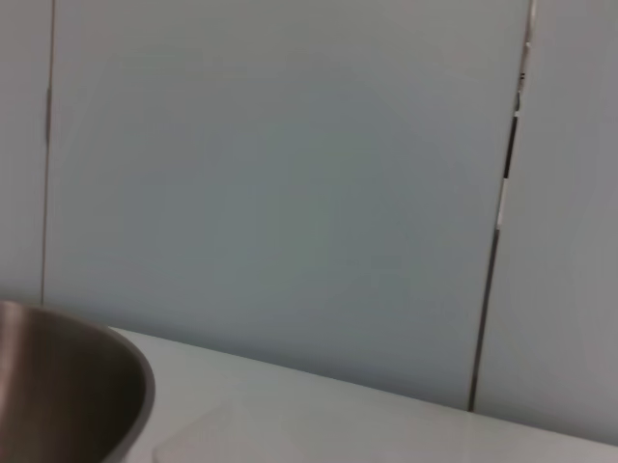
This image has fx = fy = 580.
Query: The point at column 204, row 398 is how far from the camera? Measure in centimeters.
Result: 39.7
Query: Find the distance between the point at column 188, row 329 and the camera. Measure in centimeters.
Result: 50.0
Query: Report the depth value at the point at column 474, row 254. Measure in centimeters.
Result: 41.3
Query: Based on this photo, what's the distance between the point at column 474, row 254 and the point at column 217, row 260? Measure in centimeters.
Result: 20.5
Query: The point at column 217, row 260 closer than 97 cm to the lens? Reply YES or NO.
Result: YES
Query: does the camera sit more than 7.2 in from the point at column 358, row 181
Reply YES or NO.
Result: YES
